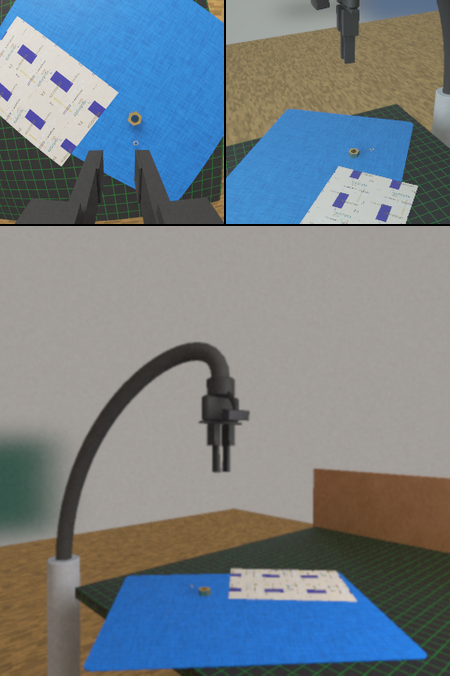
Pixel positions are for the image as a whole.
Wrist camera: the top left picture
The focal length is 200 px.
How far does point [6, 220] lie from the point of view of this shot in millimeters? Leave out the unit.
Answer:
1511
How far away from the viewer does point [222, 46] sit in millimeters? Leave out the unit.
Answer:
392
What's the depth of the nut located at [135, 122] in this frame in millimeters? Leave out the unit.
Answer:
409
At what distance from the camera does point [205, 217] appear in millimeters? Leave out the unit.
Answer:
49
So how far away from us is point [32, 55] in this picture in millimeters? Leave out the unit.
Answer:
404
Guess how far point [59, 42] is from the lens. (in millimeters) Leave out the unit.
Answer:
400
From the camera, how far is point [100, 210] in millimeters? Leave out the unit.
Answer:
451
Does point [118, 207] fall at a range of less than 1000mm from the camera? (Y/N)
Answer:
Y.
